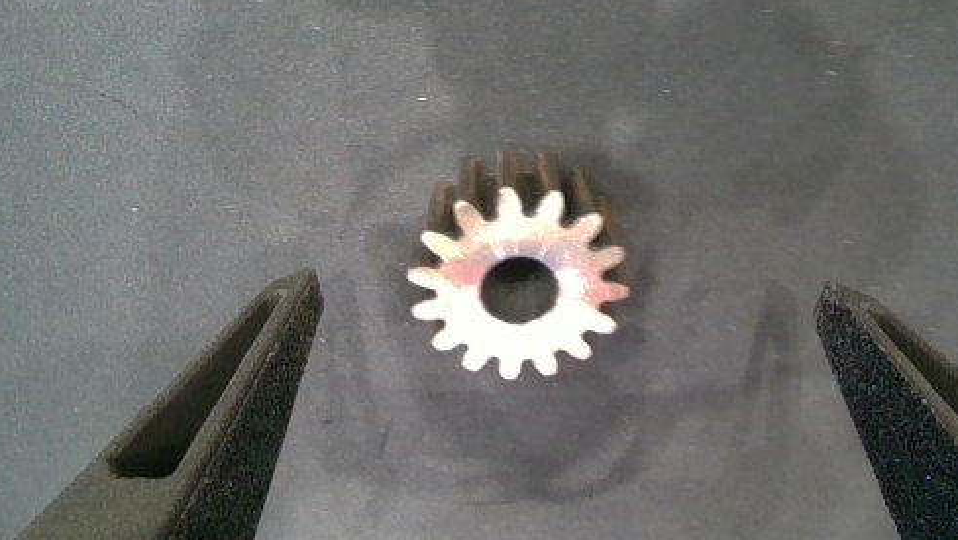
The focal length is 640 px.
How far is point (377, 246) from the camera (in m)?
0.142
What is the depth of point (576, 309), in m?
0.124
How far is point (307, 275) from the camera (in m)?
0.127
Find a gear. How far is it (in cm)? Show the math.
Position in the image: (509, 238)
Opposite edges: (434, 291), (606, 272)
Apparent size = sqrt((606 - 434)**2 + (291 - 272)**2) = 173 px
Actual size ~ 3.3 cm
Depth = focal length * actual size / apparent size = 640 * 3.3 / 173 = 12.2 cm
